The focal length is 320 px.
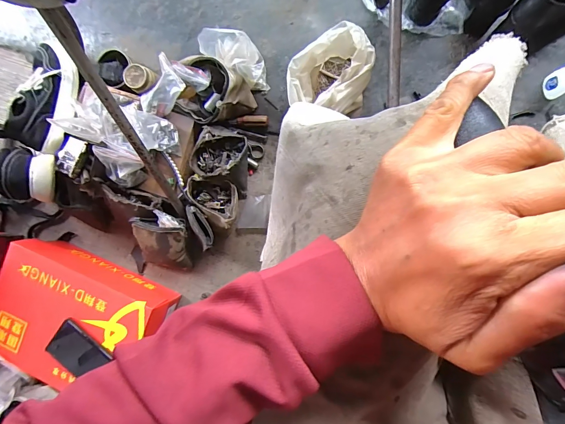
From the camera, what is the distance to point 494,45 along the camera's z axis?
0.924 ft

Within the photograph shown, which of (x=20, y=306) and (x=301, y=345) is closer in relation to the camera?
(x=301, y=345)

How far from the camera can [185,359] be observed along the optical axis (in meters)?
0.17

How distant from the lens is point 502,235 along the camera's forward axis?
119 millimetres

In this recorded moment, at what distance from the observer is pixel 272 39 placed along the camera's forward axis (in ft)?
1.99

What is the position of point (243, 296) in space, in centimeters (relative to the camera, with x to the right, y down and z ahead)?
(-2.3, 4.9, 18.6)

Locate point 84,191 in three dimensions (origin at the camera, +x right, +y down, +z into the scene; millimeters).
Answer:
(-358, -36, 575)

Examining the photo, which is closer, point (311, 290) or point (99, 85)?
point (311, 290)

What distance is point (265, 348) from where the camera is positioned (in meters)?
0.17

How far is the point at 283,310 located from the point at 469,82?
154mm

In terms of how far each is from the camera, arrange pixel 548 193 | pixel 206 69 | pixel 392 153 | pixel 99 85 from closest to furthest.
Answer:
pixel 548 193 → pixel 392 153 → pixel 99 85 → pixel 206 69

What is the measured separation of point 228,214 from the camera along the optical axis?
57.8 centimetres

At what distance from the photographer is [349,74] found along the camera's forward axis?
0.53 metres

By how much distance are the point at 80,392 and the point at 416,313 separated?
180 millimetres

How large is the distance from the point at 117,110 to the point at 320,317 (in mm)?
366

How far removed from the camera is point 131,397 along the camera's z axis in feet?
0.55

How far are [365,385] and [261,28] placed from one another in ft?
2.03

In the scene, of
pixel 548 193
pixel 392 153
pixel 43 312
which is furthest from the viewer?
pixel 43 312

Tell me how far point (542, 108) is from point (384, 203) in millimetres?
585

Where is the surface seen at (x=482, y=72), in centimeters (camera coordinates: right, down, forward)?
(10.4, -7.3, 16.6)

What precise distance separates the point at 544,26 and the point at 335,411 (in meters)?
0.61

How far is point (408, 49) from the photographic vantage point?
0.58m

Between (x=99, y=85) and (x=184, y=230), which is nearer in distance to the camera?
(x=99, y=85)
